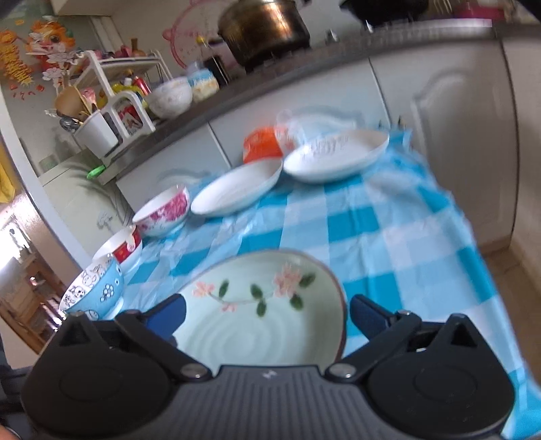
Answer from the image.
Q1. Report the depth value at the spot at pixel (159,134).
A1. 581mm.

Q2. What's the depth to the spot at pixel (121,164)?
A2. 652mm.

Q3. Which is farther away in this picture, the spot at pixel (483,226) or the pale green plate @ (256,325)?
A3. The spot at pixel (483,226).

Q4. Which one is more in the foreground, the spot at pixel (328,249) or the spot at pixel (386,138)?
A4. The spot at pixel (328,249).

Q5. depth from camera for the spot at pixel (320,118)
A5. 527mm.

